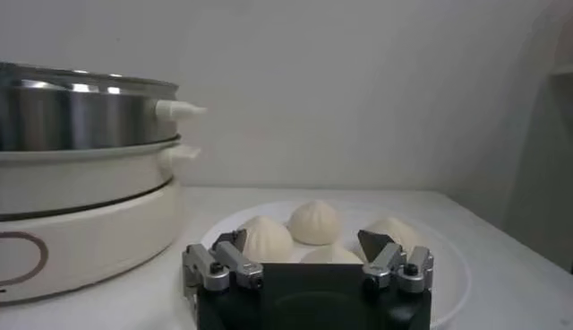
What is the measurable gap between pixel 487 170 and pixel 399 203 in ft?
0.951

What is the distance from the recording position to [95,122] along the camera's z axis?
0.284 metres

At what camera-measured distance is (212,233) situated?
15.41 inches

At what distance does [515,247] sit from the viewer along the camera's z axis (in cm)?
42.8

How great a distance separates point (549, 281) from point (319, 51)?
1.801 ft

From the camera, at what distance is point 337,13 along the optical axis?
631mm

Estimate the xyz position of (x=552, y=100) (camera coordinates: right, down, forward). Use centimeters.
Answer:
(62.3, -15.5, 68.9)

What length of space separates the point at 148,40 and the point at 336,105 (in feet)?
1.431

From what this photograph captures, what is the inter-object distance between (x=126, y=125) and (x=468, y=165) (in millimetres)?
742

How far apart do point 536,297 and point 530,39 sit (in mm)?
608

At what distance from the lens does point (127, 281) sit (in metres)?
0.332

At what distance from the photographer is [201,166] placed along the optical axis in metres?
0.695

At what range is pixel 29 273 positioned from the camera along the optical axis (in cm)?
27.5

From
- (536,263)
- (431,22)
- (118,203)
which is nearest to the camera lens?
(118,203)

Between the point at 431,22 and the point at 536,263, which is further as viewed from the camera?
the point at 431,22

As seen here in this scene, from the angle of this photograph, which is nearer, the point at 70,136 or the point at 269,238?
the point at 70,136

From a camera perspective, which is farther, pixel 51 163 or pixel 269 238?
pixel 269 238

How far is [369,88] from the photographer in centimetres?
67.0

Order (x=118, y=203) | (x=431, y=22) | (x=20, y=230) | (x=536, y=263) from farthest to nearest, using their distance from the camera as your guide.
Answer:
(x=431, y=22) > (x=536, y=263) > (x=118, y=203) > (x=20, y=230)

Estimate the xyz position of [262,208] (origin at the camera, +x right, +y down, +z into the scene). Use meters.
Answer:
(-0.044, 0.069, 0.482)

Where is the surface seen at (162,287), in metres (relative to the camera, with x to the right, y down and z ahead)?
(-0.141, 0.133, 0.322)

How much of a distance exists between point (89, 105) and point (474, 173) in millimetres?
794

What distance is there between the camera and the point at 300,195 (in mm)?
654
